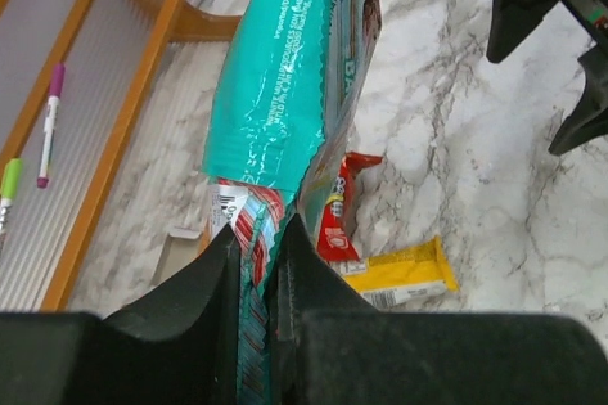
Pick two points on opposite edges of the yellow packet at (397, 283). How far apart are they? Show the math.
True size ≈ 4.5 cm
Edge pixels: (389, 253), (403, 303)
Apparent size = sqrt((403 - 389)^2 + (303 - 253)^2) = 52 px
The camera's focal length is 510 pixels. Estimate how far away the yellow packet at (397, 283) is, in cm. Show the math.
Depth = focal length * true size / apparent size = 510 * 4.5 / 52 = 44.1 cm
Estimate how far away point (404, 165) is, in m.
0.534
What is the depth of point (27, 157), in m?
0.486
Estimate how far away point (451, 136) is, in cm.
53.2
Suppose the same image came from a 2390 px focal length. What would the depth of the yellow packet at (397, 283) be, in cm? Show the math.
Depth = focal length * true size / apparent size = 2390 * 4.5 / 52 = 206.8 cm
